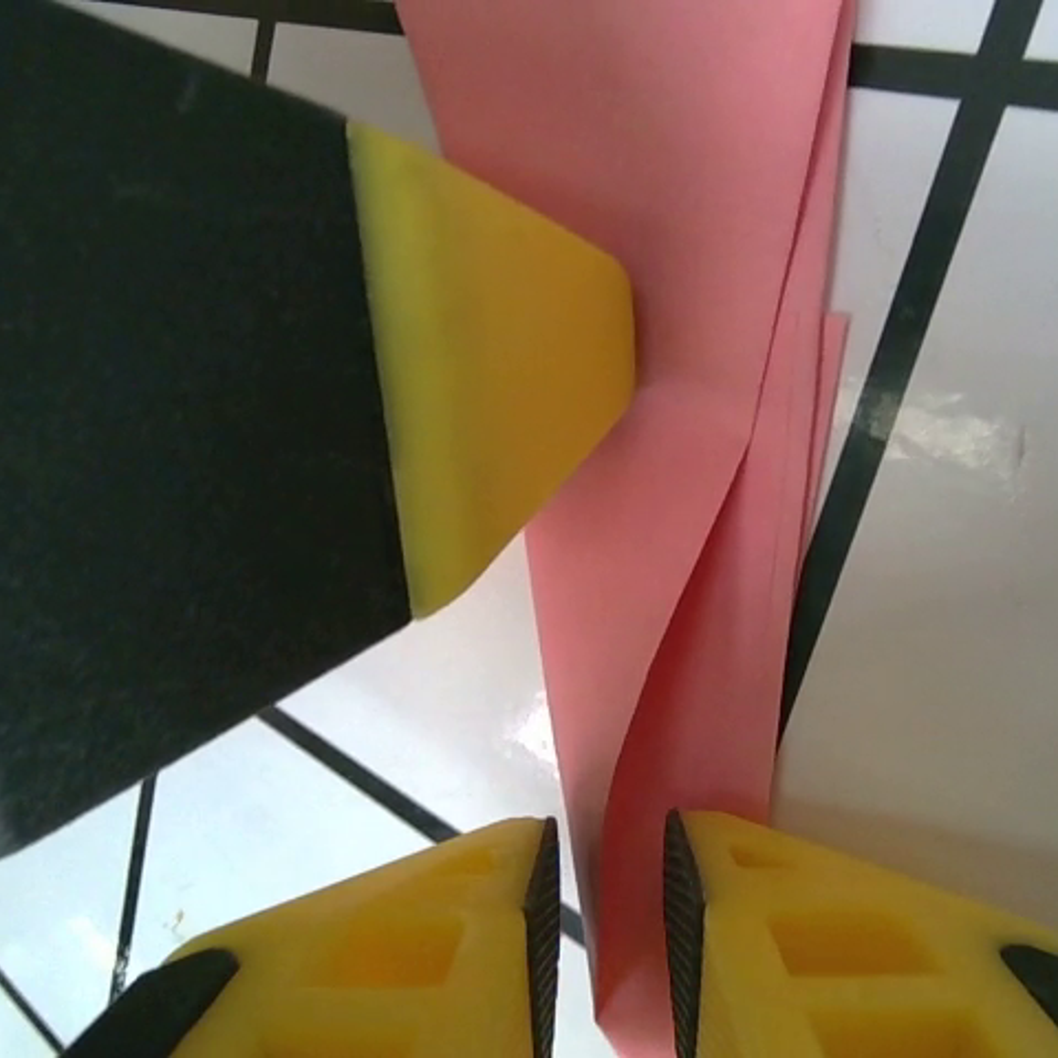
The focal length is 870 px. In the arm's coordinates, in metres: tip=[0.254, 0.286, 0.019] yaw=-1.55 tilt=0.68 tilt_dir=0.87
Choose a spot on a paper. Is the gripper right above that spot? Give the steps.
Paper: pixel (671, 126)
Going straight down, the gripper lands at: (649, 835)
Offset right in the image ≈ 0.007 m
Offset up in the image ≈ 0.078 m
Image right, in the arm's axes = (cos(yaw), sin(yaw)) = (cos(-1.55), sin(-1.55)) = (0.021, -1.000)
Image up, in the arm's axes = (-sin(yaw), cos(yaw)) = (1.000, 0.021)
Move = offset right × image right + offset up × image up = 0.007 × (0.021, -1.000) + 0.078 × (1.000, 0.021) = (0.078, -0.005) m
Goal = tip + move = (0.254, 0.286) + (0.078, -0.005) = (0.332, 0.281) m
Length of the move = √(0.078² + (-0.005)²) = 0.078 m
Lined up (within 0.02 m)? 0.078 ≥ 0.02, so no
